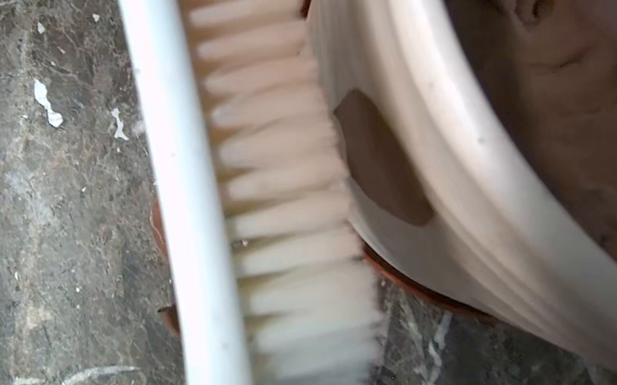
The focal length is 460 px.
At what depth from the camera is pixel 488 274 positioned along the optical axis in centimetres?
9.9

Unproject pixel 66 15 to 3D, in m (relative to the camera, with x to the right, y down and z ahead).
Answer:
(-0.141, -0.097, 0.241)

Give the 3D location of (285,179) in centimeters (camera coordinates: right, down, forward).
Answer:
(-0.4, -0.2, 7.2)

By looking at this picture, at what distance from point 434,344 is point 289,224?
0.21 metres

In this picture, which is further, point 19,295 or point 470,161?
point 19,295

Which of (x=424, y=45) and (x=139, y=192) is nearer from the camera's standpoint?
(x=424, y=45)

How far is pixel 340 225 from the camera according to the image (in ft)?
0.25

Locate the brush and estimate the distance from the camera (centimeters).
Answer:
(191,152), 6.2 centimeters

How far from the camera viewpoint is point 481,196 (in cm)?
8.1

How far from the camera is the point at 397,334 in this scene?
10.16 inches

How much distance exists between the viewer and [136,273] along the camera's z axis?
23.9 centimetres

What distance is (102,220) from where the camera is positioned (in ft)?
0.78

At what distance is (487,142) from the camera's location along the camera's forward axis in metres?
0.08

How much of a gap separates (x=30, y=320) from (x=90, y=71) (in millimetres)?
136

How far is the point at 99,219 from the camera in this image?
0.24 m

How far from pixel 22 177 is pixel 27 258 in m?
0.04

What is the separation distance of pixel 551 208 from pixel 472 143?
0.01 meters
